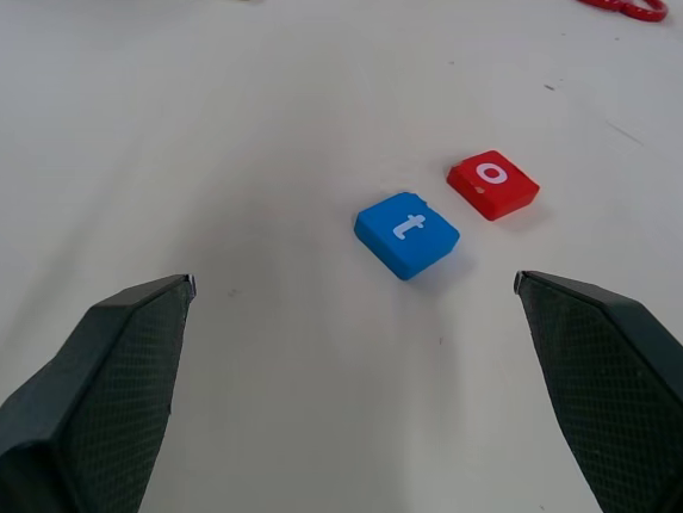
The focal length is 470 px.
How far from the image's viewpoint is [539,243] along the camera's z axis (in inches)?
7.93

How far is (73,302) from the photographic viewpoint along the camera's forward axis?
0.15m

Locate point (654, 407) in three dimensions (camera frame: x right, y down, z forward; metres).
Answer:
(0.042, 0.020, 0.063)

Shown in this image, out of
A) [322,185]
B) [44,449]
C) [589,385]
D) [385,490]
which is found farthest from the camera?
[322,185]

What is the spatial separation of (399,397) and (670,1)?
1.532 feet

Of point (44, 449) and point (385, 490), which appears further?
point (385, 490)

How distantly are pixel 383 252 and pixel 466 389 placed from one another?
0.183 ft

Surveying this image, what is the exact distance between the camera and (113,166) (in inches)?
7.51

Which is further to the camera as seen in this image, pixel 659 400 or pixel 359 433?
pixel 359 433

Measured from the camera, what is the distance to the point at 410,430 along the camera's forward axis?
0.14 m

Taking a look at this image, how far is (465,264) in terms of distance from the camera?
0.620ft

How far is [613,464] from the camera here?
0.231ft

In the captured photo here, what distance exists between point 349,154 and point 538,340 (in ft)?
0.47

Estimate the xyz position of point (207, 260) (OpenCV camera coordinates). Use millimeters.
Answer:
(-48, 1, 168)

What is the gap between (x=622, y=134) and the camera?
0.26 meters

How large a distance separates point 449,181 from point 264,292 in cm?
10.2

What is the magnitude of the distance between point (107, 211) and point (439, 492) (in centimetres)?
14.8

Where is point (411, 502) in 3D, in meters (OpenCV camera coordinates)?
(0.019, 0.066, 0.127)

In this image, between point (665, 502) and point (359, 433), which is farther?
point (359, 433)

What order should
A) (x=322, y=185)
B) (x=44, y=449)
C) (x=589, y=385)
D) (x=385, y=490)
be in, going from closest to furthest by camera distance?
(x=44, y=449), (x=589, y=385), (x=385, y=490), (x=322, y=185)

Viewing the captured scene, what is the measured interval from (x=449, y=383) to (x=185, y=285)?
9.3 cm

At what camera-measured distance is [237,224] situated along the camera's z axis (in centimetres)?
18.2

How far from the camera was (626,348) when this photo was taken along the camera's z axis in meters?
0.07
